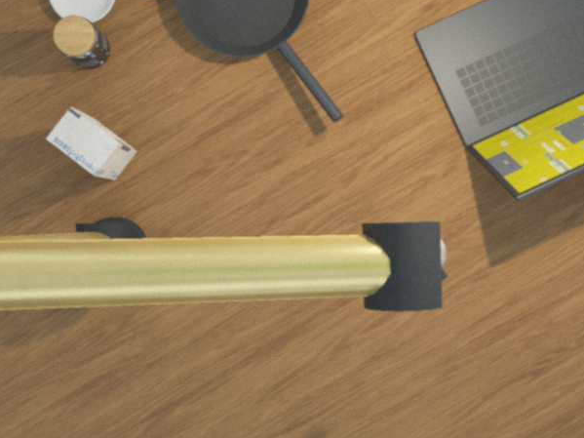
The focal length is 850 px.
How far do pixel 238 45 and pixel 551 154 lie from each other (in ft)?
1.915

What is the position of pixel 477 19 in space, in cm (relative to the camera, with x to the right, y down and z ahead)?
(33.6, -36.2, 153.8)

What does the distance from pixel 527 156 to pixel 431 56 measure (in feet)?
0.852

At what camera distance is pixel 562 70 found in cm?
153.7

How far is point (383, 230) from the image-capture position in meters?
0.939

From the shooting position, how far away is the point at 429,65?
5.049ft

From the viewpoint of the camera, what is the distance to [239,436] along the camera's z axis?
5.088ft

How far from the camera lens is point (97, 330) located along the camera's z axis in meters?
1.551

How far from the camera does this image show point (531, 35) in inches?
60.54

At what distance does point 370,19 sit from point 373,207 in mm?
341

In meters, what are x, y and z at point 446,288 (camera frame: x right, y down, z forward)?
(0.280, 0.126, 1.550)

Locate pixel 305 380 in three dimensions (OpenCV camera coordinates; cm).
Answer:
(2.5, 29.3, 155.1)

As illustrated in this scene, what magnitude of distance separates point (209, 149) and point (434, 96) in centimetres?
42.1

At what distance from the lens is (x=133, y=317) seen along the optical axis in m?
1.551

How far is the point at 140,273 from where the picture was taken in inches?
34.15

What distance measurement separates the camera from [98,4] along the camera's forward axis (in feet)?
5.071
